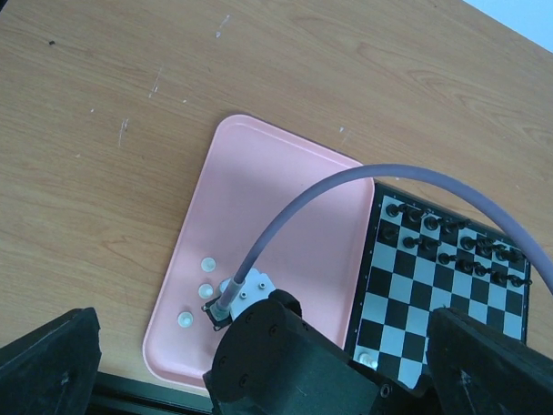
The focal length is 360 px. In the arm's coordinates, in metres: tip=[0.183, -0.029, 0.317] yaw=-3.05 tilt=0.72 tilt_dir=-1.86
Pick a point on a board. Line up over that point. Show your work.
Board: at (428, 296)
Spot straight below the gripper: (177, 294)
Gap right in the picture ≈ 0.318 m
Gap up in the picture ≈ -0.006 m
Picture right, in the arm's axes = (cos(yaw), sin(yaw)) = (cos(-3.05), sin(-3.05)) = (-0.996, -0.091)
Picture up, in the arm's axes = (-sin(yaw), cos(yaw)) = (0.091, -0.996)
Move = gap right × picture right + gap up × picture up = 0.318 × (-0.996, -0.091) + (-0.006) × (0.091, -0.996) = (-0.317, -0.023) m
Goal = tip + move = (0.183, -0.029) + (-0.317, -0.023) = (-0.134, -0.052) m
Length of the move = √((-0.317)² + (-0.023)²) = 0.318 m
Lined up before moving (within 0.02 m)? 0.318 ≥ 0.02, so no
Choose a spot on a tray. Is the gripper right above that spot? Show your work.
Tray: at (274, 191)
Spot straight below the gripper: (177, 294)
Gap right in the picture ≈ 0.111 m
Gap up in the picture ≈ 0.121 m
Picture right, in the arm's axes = (cos(yaw), sin(yaw)) = (cos(-3.05), sin(-3.05)) = (-0.996, -0.091)
Picture up, in the arm's axes = (-sin(yaw), cos(yaw)) = (0.091, -0.996)
Move = gap right × picture right + gap up × picture up = 0.111 × (-0.996, -0.091) + 0.121 × (0.091, -0.996) = (-0.100, -0.131) m
Goal = tip + move = (0.183, -0.029) + (-0.100, -0.131) = (0.083, -0.160) m
Length of the move = √((-0.100)² + (-0.131)²) = 0.165 m
Lined up (within 0.02 m)? 0.165 ≥ 0.02, so no
